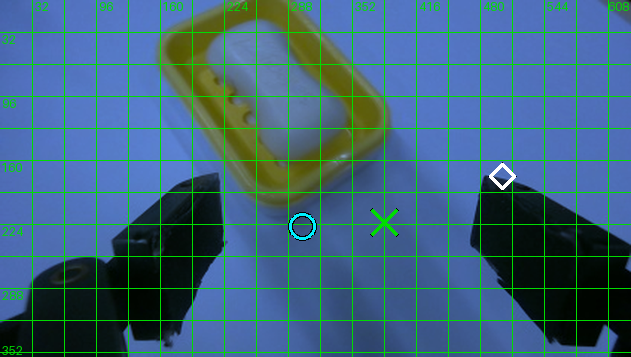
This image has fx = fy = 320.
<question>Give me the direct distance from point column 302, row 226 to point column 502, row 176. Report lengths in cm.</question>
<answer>13.7</answer>
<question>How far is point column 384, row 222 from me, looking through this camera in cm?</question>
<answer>19.6</answer>
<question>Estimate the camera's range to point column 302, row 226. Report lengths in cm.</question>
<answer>19.2</answer>
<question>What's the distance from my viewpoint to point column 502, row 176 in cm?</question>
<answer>21.4</answer>
